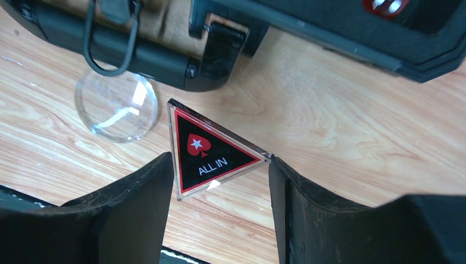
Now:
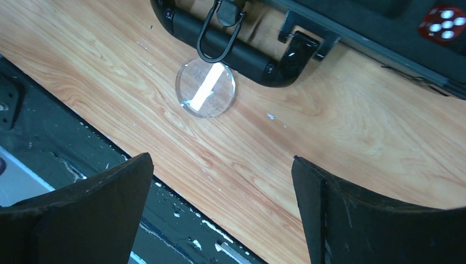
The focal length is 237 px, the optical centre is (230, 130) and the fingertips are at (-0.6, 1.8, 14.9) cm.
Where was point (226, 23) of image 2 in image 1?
[117, 19]
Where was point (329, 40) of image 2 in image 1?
[257, 29]
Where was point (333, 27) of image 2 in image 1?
[258, 12]
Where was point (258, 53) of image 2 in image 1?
[173, 52]
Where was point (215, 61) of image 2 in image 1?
[117, 72]
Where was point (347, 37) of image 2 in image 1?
[278, 24]
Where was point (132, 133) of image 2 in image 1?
[40, 175]
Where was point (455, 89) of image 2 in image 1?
[409, 73]
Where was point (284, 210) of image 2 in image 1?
[246, 220]
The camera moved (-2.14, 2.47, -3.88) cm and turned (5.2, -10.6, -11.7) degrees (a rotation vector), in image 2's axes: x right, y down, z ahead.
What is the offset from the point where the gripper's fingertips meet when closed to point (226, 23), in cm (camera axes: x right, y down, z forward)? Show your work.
In image 1: (117, 19)
Lens distortion: small
Without the rotation = (117, 19) rotated by (-5.2, 10.6, 11.7) degrees = (190, 35)
Parallax in x = 190 - 226 = -36 px
Pixels from centre = 190 - 230 = -40 px
Depth = (focal length * move right - pixels from centre * move ahead) / parallax = (237 * (-2.14) - (-40) * (-3.88)) / (-36) = (-507.18 - 155.2) / (-36) = -662.38 / (-36) = 18.4 cm
Right of the camera = (x - centre x) * depth / focal length = (226 - 230) * 18.4 / 237 = -0.3 cm
Down from the camera = (y - centre y) * depth / focal length = (23 - 130) * 18.4 / 237 = -8.3 cm
From the fingertips = (right, down, depth) - fingertips = (-0.3, -8.3, 18.4) - (-0.6, 1.8, 14.9) = (0.3, -10.1, 3.5) cm
If I closed now, would that point be between the fingertips? no
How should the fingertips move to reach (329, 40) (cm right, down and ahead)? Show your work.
In image 1: (257, 29)
Lens distortion: small
Without the rotation = (257, 29) rotated by (-5.2, 10.6, 11.7) degrees = (319, 61)
Parallax in y = 61 - 40 = 21 px
Pixels from centre = 61 - 130 = -69 px
Depth = (focal length * move down - pixels from centre * move ahead) / parallax = (237 * 2.47 - (-69) * (-3.88)) / 21 = (585.39 - 267.72) / 21 = 317.67 / 21 = 15.1 cm
Right of the camera = (x - centre x) * depth / focal length = (329 - 230) * 15.1 / 237 = 6.3 cm
Down from the camera = (y - centre y) * depth / focal length = (40 - 130) * 15.1 / 237 = -5.7 cm
From the fingertips = (right, down, depth) - fingertips = (6.3, -5.7, 15.1) - (-0.6, 1.8, 14.9) = (6.9, -7.5, 0.2) cm
If I closed now, would that point be between the fingertips? no
